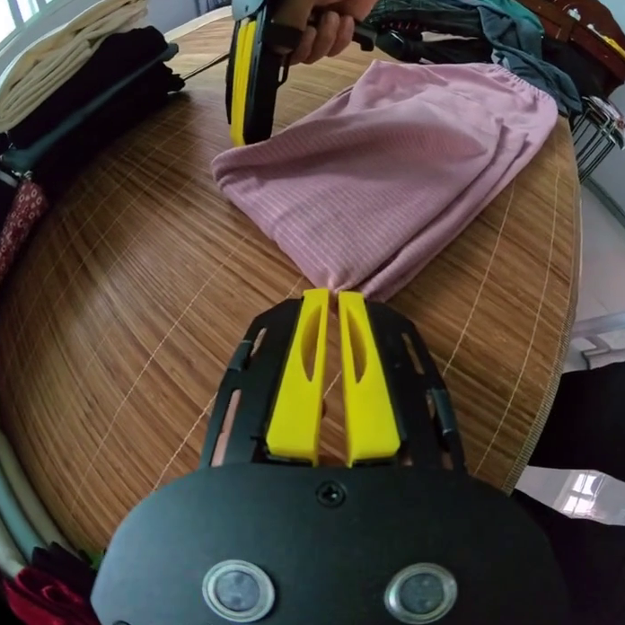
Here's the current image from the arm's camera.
(1) i need the depth for the point at <486, 168>
Measure in inches. Number only.
Solution: 10.5
(2) From the camera, how far is the point at <322, 94>? Measure in inches. Number only.
Solution: 14.2
(3) Need depth of the point at <480, 189> from the camera. Measure in inches. Number only.
Solution: 10.1
(4) What distance is the point at <205, 324> from the camera at? Measure in inches. Number only.
Solution: 9.9
(5) What's the depth to the point at <542, 177>? Measure in inches. Number only.
Solution: 11.2
(6) Less than 5.9 inches between the lens and the point at <539, 323>? Yes or no?
Solution: No
(7) Length of the straight line joining the point at <486, 168> and the point at <322, 94>? Measure in inches. Number only.
Solution: 12.5
(8) How far would I have to move to get from the point at <539, 323> to the point at <214, 259> in a straight line? Measure in inches. Number only.
Solution: 15.1
